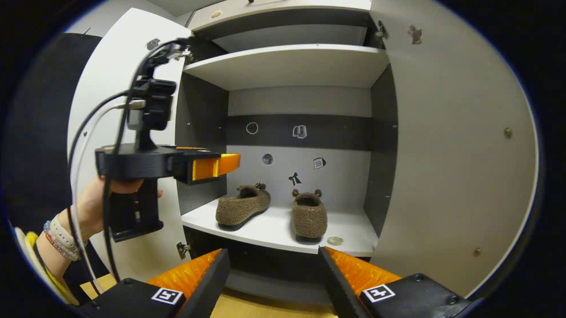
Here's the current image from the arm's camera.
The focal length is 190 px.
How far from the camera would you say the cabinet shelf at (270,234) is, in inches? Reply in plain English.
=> The camera is 14.3 inches from the cabinet shelf at (270,234).
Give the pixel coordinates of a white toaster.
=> This photo doesn't show any white toaster.
